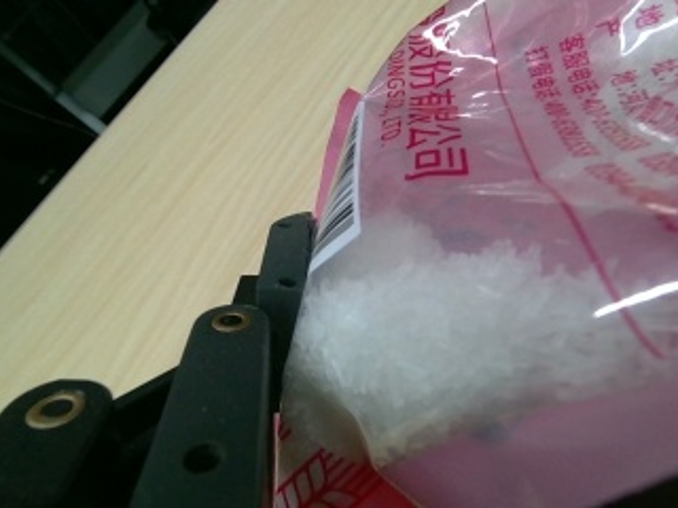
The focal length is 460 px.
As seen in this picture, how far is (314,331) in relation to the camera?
3.09 inches

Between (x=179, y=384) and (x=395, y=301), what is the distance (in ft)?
0.109

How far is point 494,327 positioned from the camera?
6.0 centimetres

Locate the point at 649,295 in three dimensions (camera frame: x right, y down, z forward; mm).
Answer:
(36, 5, 54)

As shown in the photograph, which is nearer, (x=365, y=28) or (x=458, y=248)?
(x=458, y=248)

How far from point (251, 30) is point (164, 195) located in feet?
0.540

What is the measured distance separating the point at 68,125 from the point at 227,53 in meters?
1.450

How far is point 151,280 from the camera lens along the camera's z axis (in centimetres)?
27.3

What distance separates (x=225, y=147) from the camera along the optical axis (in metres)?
0.306

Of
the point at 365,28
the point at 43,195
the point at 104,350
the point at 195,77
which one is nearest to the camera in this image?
the point at 104,350

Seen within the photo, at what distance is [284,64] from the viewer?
0.322 m

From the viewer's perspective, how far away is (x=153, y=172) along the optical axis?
33.8cm

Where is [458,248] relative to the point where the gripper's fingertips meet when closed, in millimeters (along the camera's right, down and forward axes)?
(11, -3, -42)

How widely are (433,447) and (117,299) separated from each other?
0.265 metres

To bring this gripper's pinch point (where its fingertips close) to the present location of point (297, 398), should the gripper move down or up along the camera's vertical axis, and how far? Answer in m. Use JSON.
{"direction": "down", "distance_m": 0.023}

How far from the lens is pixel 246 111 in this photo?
1.037 ft

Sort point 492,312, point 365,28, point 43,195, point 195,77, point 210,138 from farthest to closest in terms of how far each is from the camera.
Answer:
point 43,195 > point 195,77 > point 210,138 > point 365,28 > point 492,312

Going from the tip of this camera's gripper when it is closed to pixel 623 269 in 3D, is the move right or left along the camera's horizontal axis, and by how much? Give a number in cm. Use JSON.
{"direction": "right", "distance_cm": 2.7}

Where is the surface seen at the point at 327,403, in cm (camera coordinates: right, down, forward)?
(-0.2, 2.4, 7.4)

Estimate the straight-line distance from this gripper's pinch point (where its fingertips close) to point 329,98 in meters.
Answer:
0.191

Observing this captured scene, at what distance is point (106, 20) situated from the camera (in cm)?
153.7

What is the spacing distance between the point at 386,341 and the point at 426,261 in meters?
0.014

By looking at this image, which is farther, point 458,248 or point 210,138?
point 210,138

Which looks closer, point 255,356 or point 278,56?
point 255,356

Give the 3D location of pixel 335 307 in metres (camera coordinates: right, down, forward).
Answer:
(-0.001, 0.009, 0.077)

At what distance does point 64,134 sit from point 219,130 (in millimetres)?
1571

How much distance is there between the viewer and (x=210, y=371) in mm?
66
